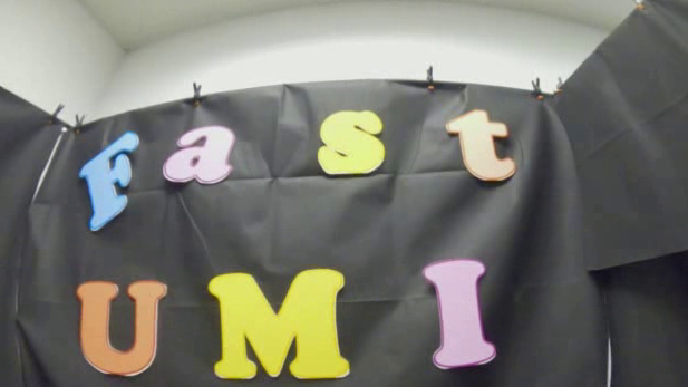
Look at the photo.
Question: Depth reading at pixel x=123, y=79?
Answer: Close to 5.0 feet.

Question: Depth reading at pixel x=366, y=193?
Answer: Close to 3.2 feet.

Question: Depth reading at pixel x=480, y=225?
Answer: Close to 2.9 feet.

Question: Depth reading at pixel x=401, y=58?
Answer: Close to 4.2 feet.

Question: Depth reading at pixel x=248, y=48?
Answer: Close to 4.8 feet.

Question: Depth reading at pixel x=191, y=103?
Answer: Close to 4.0 feet.

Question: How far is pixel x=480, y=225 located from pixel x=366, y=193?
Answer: Around 1.0 feet.

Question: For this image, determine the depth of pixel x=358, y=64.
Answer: Somewhere near 4.2 feet.

